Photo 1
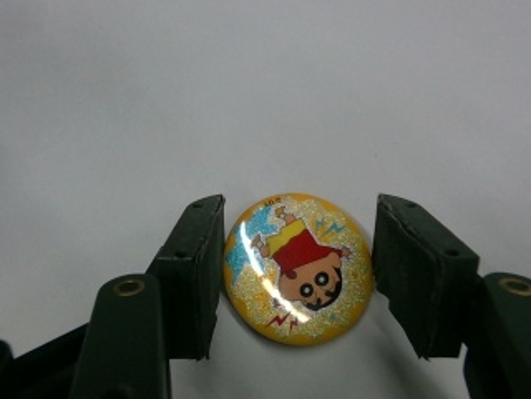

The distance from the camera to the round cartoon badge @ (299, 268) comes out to 9 centimetres.
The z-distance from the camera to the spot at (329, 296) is 9 centimetres.
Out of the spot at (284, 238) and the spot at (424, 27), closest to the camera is the spot at (284, 238).
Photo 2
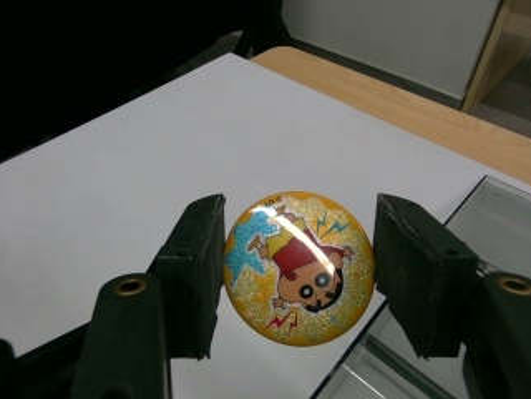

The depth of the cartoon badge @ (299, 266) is 9 centimetres.
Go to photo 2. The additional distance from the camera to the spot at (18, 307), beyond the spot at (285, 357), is 3 centimetres.
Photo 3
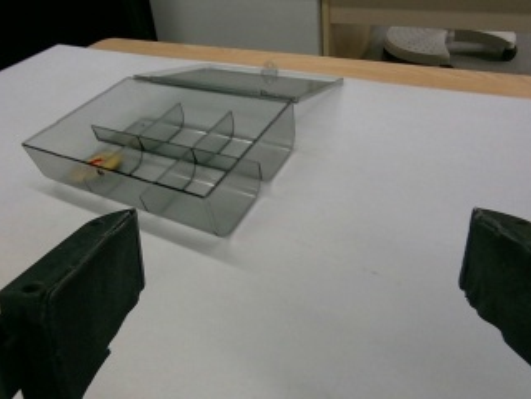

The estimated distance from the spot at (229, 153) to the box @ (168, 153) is 5 centimetres.
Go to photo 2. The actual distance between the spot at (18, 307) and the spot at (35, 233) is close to 6 centimetres.
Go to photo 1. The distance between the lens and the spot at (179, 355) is 7 centimetres.
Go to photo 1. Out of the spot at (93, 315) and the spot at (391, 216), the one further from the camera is the spot at (391, 216).
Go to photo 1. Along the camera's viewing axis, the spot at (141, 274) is 7 centimetres out.
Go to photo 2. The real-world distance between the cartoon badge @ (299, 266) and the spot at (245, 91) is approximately 35 centimetres.
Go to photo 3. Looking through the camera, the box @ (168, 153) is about 30 centimetres away.
